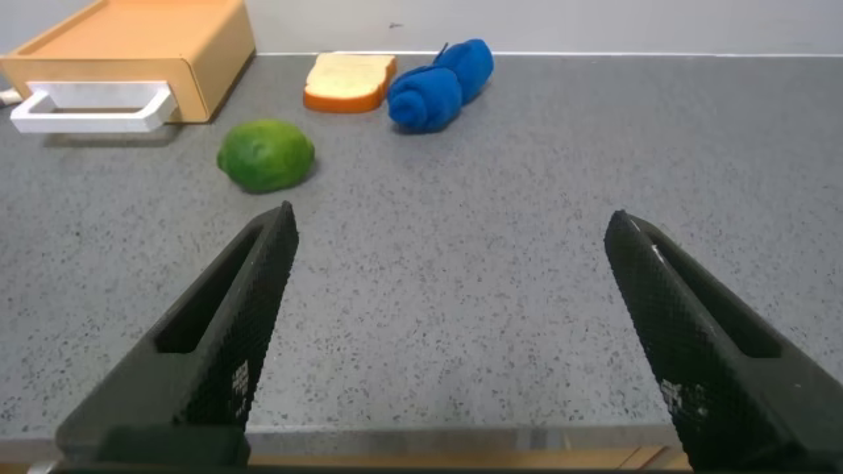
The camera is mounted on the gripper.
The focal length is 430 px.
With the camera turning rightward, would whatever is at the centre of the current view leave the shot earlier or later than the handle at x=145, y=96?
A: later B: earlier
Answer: A
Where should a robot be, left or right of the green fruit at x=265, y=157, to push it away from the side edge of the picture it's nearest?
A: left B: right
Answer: A
